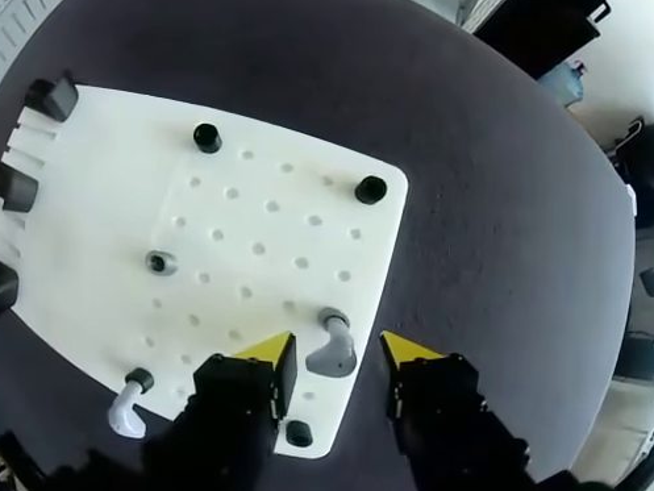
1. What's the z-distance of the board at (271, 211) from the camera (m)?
0.125m
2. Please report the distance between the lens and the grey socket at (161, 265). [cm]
10.4cm
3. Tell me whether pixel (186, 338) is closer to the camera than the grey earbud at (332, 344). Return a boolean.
false
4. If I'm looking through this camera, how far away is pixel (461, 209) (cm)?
14.7cm
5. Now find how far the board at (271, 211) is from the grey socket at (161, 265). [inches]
2.2in
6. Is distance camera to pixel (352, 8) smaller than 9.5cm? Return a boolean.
false
